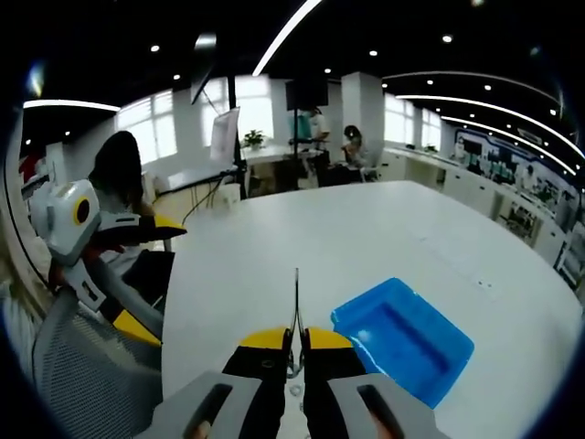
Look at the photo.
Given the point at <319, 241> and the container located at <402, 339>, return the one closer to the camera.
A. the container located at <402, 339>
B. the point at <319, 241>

A.

